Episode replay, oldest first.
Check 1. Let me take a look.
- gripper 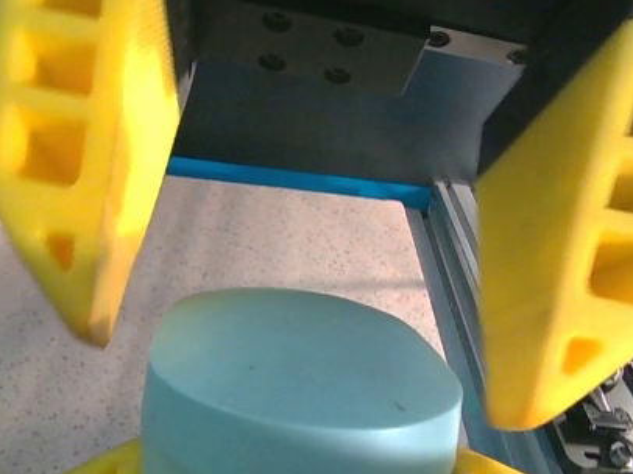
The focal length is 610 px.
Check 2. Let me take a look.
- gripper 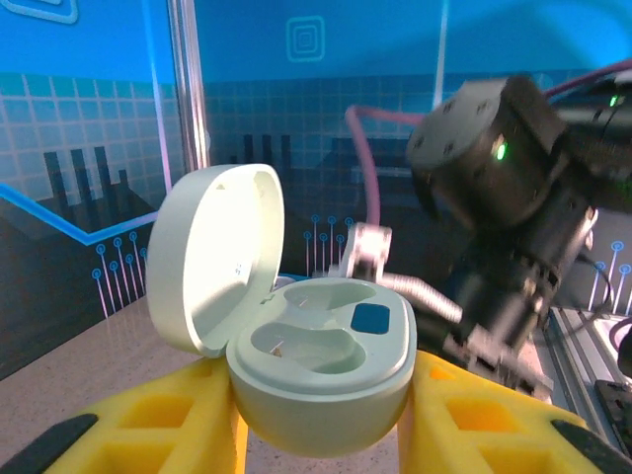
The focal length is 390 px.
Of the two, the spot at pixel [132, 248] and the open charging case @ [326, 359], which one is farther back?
spot at pixel [132, 248]
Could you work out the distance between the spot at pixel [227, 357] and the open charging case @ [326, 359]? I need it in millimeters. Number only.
20
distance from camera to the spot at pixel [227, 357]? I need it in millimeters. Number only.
76
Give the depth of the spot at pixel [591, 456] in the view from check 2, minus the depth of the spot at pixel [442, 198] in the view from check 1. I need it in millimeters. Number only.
-635
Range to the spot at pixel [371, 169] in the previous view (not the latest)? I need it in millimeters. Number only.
720
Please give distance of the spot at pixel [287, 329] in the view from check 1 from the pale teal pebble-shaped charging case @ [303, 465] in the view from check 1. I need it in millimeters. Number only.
24
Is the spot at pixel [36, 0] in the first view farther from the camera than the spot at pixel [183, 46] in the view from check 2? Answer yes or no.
no
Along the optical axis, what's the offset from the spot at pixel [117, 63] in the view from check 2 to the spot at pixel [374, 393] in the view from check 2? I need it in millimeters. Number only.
-589
